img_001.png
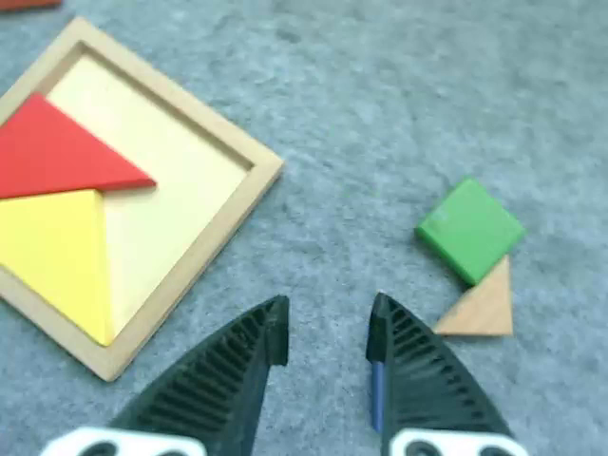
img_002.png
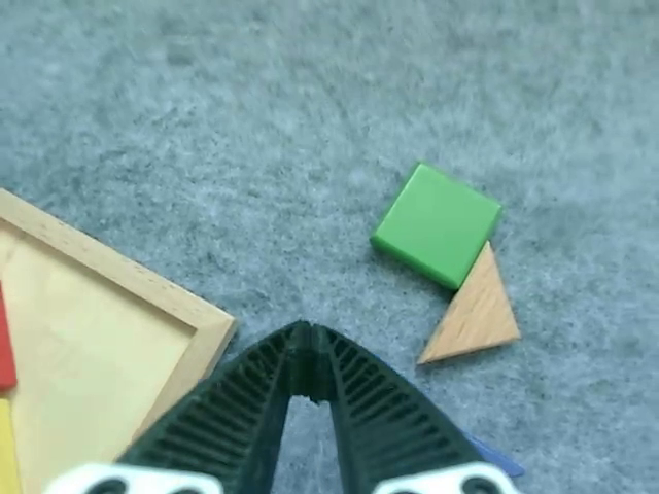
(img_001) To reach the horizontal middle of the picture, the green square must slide left.
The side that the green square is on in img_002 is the right.
